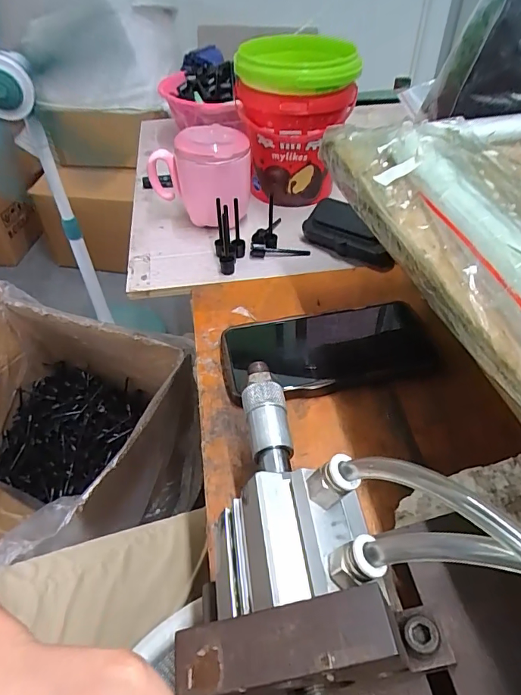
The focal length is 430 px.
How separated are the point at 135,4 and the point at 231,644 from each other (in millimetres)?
1673

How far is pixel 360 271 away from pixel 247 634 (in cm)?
35.5

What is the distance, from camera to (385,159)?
0.884 ft

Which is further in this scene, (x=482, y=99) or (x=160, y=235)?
(x=160, y=235)

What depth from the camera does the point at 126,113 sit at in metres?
1.231

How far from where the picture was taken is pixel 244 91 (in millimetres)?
475

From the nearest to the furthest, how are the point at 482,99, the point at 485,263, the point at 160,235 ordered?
the point at 485,263 < the point at 482,99 < the point at 160,235

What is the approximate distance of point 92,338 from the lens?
0.832 m

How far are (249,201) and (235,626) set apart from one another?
490 millimetres

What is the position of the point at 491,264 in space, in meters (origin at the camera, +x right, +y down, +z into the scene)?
(0.097, -0.035, 0.182)

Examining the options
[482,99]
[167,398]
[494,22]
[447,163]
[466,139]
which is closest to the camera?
[447,163]

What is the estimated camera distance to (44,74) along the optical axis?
5.128ft

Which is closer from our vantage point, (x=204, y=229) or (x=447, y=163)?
(x=447, y=163)

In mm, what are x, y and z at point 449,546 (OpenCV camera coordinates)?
(60, 63, 138)

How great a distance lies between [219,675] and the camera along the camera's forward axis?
0.443ft

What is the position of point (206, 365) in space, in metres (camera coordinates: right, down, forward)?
(-0.044, 0.014, 0.353)

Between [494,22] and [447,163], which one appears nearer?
[447,163]

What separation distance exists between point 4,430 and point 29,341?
21.6cm

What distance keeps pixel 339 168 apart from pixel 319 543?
0.243m

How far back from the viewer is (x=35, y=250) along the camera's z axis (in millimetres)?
1721

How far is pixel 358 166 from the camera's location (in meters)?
0.276

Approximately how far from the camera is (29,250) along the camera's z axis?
5.663 ft

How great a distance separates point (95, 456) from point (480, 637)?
81.5 cm
